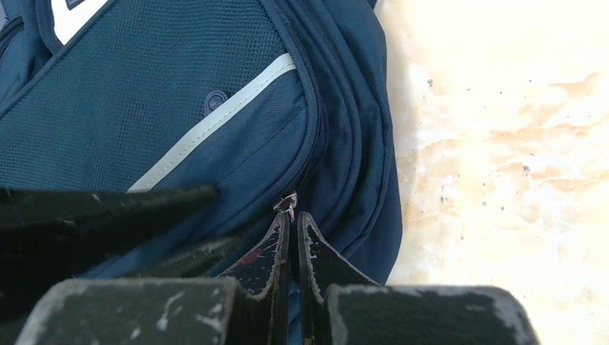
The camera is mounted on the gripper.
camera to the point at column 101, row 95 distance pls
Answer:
approximately 7.2 inches
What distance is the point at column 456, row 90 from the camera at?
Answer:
approximately 8.6 inches
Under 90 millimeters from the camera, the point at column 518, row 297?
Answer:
no
